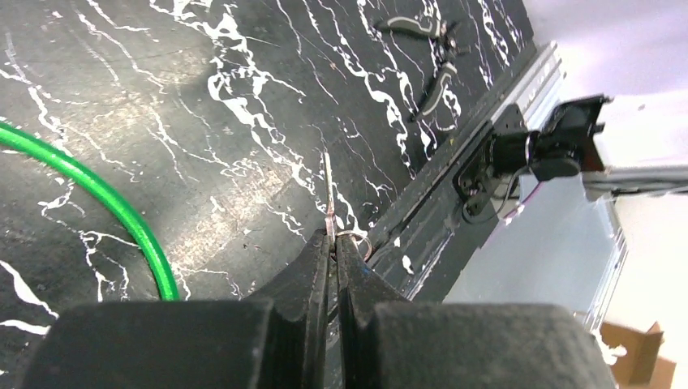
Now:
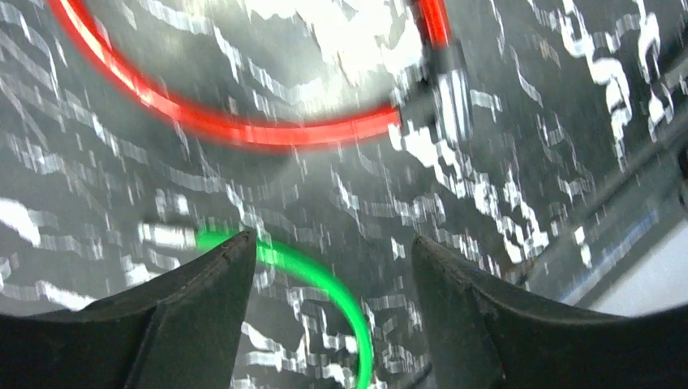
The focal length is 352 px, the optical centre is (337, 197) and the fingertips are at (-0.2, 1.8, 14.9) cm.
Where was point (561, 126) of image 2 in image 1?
[356, 127]
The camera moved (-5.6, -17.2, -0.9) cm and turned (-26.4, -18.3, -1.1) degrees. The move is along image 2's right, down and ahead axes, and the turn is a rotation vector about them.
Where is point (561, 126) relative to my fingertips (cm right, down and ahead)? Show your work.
In image 1: (356, 127)
Lens distortion: small
Corrected for the turn = (356, 127) rotated by (26.4, 18.3, 1.1) degrees = (502, -91)
Disparity in y = -91 − 126 = -217 px
Pixels from centre = -91 − 197 = -288 px
Depth = (focal length × move down − pixels from centre × move ahead) / disparity = (352 × (-17.2) − (-288) × (-0.9)) / (-217) = (-6054.4 − 259.2) / (-217) = -6313.6 / (-217) = 29.1 cm
Right of the camera ≈ 18.7 cm
Down from the camera ≈ -6.0 cm
Offset = (right, down, depth) − fingertips = (18.7, -6.0, 29.1) − (-0.2, 1.8, 14.9) = (18.9, -7.8, 14.2) cm
Between the fingers? no
